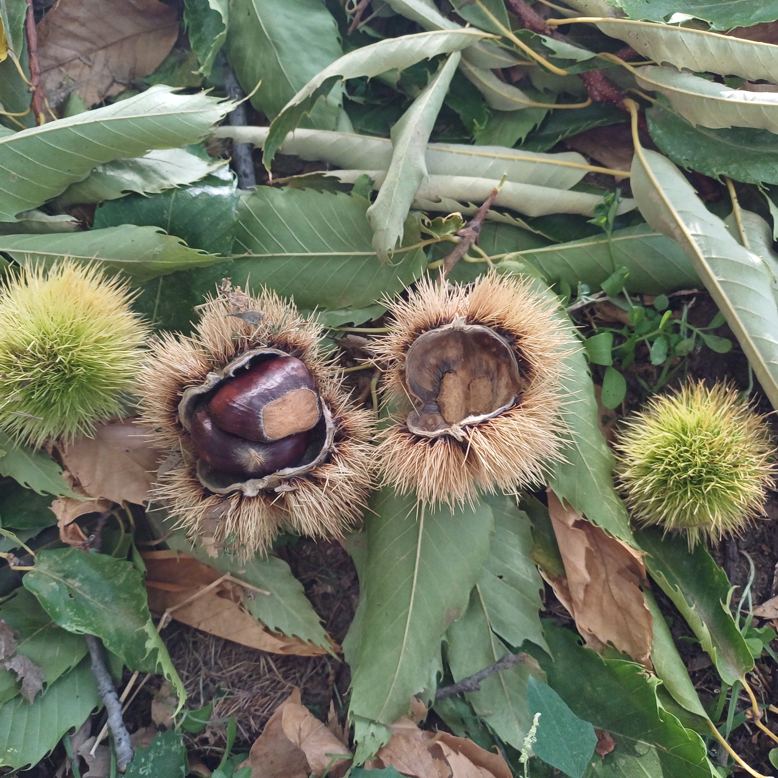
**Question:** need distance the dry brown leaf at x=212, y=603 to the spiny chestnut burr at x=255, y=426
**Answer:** Approximately 65 mm.

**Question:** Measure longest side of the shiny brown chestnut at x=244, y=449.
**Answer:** I make the shiny brown chestnut at x=244, y=449 about 28 mm.

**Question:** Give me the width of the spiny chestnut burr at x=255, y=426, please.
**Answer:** It's about 64 mm across.

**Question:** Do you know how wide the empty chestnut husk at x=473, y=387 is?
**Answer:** Approximately 60 mm.

